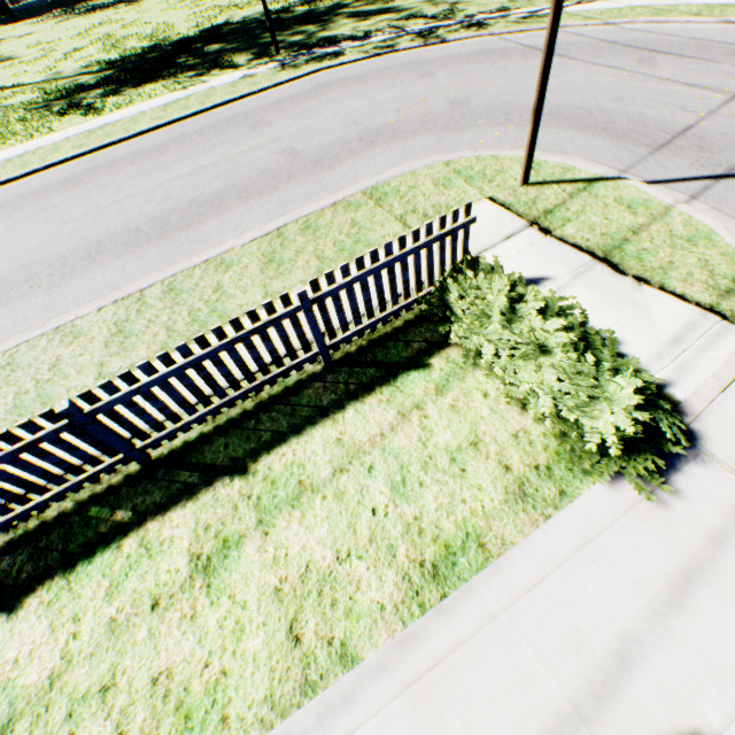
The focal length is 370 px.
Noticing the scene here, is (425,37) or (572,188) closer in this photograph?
(572,188)

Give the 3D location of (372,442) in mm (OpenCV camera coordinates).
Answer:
(59, 854, 4172)

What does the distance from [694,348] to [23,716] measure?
24.4ft

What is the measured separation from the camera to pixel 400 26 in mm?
15164

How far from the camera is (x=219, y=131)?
11.1 m

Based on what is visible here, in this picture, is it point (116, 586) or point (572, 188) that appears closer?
point (116, 586)

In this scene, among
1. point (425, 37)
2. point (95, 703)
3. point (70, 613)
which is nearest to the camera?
point (95, 703)

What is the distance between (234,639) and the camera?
10.6 ft

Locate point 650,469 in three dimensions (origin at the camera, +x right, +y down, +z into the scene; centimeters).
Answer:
(257, 92, 334)

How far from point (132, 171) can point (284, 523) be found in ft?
36.5

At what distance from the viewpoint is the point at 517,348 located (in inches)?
165

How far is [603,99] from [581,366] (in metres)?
8.58

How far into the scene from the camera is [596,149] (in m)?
7.21

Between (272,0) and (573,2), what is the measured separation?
22222 millimetres

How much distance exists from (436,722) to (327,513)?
1796 mm

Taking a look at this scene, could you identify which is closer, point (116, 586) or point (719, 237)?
point (116, 586)

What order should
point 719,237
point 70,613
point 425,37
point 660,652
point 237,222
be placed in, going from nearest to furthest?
1. point 660,652
2. point 70,613
3. point 719,237
4. point 237,222
5. point 425,37

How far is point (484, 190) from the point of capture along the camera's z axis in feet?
22.3

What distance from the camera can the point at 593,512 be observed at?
11.2 ft

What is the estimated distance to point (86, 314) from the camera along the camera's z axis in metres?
6.32

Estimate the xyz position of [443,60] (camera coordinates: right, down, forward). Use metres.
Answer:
(2.49, -10.03, 12.00)

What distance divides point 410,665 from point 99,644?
2838mm

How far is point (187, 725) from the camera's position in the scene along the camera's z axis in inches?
115
